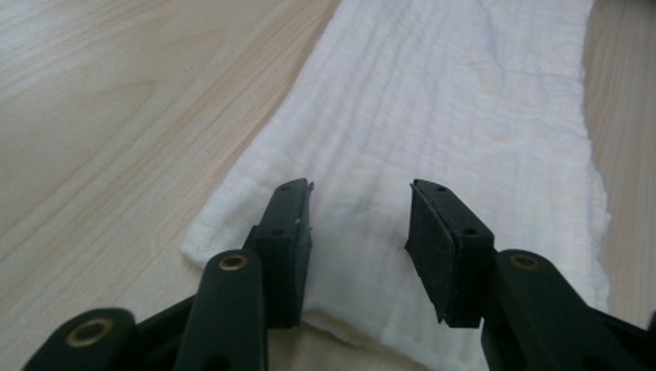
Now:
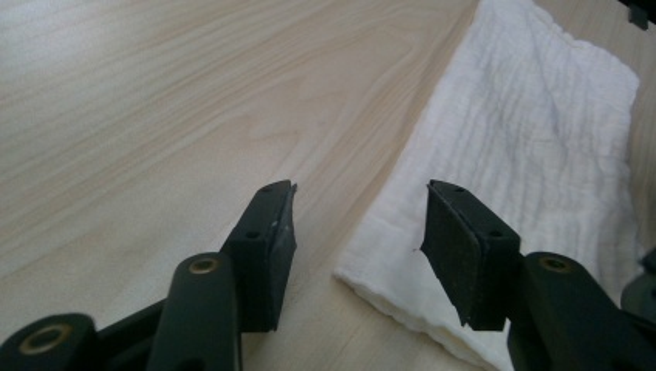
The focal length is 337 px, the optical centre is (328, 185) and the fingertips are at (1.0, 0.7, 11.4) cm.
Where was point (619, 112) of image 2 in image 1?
[572, 23]
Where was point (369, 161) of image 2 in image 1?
[248, 107]
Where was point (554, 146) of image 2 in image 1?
[490, 67]
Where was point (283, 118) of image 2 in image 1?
[136, 65]
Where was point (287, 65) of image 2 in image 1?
[146, 3]
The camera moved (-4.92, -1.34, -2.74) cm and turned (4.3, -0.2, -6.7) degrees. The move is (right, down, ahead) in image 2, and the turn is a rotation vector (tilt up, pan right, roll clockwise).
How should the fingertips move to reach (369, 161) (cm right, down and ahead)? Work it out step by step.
Same point in image 1: (248, 107)
Lens distortion: small
Corrected for the turn = (248, 107) rotated by (-4.3, 0.2, 6.7) degrees = (258, 125)
Disparity in x = 258 − 369 = -111 px
Pixels from centre = 258 − 328 = -70 px
Depth = (focal length × move right − pixels from centre × move ahead) ÷ disparity = (337 × (-4.92) − (-70) × (-2.74)) ÷ (-111) = (-1658.04 − 191.8) ÷ (-111) = -1849.84 ÷ (-111) = 16.7 cm
Right of the camera = (x − centre x) × depth ÷ focal length = (369 − 328) × 16.7 ÷ 337 = 2.0 cm
Down from the camera = (y − centre y) × depth ÷ focal length = (161 − 185) × 16.7 ÷ 337 = -1.2 cm
Offset = (right, down, depth) − fingertips = (2.0, -1.2, 16.7) − (1.0, 0.7, 11.4) = (1.0, -1.9, 5.3) cm
Between the fingers? no
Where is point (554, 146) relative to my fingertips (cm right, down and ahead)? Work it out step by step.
Same point in image 1: (490, 67)
Lens distortion: small
Corrected for the turn = (490, 67) rotated by (-4.3, 0.2, 6.7) degrees = (499, 114)
Disparity in x = 499 − 554 = -55 px
Pixels from centre = 499 − 328 = 171 px
Depth = (focal length × move right − pixels from centre × move ahead) ÷ disparity = (337 × (-4.92) − 171 × (-2.74)) ÷ (-55) = (-1658.04 − (-468.54)) ÷ (-55) = -1189.5 ÷ (-55) = 21.6 cm
Right of the camera ≈ 14.7 cm
Down from the camera ≈ -2.6 cm
Offset = (right, down, depth) − fingertips = (14.7, -2.6, 21.6) − (1.0, 0.7, 11.4) = (13.7, -3.3, 10.2) cm
Between the fingers? no
